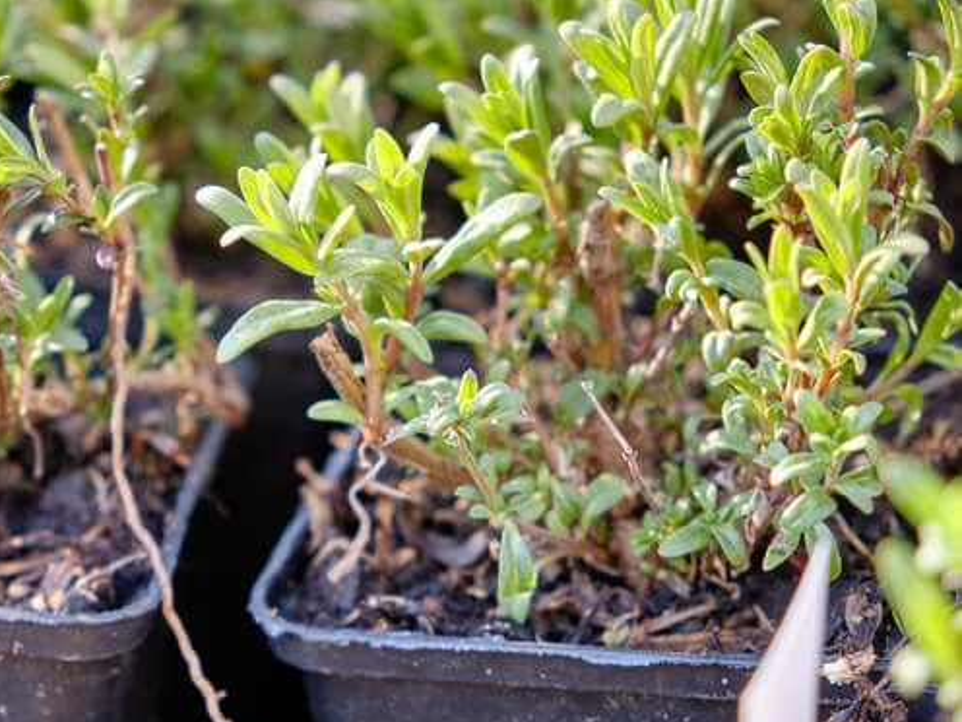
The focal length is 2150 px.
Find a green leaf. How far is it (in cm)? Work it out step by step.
Location: (272, 323)
Edges: (216, 350), (338, 307)
Size in the image = sqrt((338 - 216)^2 + (350 - 307)^2) = 129 px
Real size: about 1.6 cm
Distance from the camera = focal length * real size / size in the image = 2150 * 1.6 / 129 = 26.7 cm
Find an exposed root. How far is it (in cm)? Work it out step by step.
Location: (359, 517)
Edges: (340, 579), (365, 445)
Size in the image = sqrt((365 - 340)^2 + (579 - 445)^2) = 136 px
Real size: about 1.9 cm
Distance from the camera = focal length * real size / size in the image = 2150 * 1.9 / 136 = 30.0 cm
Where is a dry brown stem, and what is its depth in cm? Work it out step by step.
Location: (602, 280)
Edges: (598, 200), (609, 367)
Size in the image = sqrt((609 - 598)^2 + (367 - 200)^2) = 167 px
Real size: about 2.3 cm
Distance from the camera = focal length * real size / size in the image = 2150 * 2.3 / 167 = 29.6 cm
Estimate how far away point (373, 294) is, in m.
0.283
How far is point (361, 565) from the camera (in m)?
0.305
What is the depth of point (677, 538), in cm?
27.9
